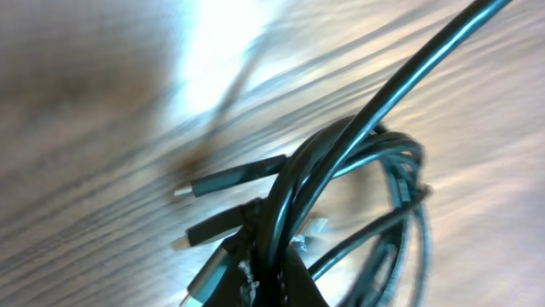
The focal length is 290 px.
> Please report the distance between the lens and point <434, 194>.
~207 millimeters.
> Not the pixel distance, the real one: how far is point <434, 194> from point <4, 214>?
~245 millimeters.
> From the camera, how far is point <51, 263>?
~131 millimeters.
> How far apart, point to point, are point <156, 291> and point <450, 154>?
~206 millimeters.
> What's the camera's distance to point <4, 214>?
~119 millimeters.
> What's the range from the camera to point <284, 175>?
~93 millimeters.
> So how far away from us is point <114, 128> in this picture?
~124 millimeters.
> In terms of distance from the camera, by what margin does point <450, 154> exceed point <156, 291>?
~48 millimeters.
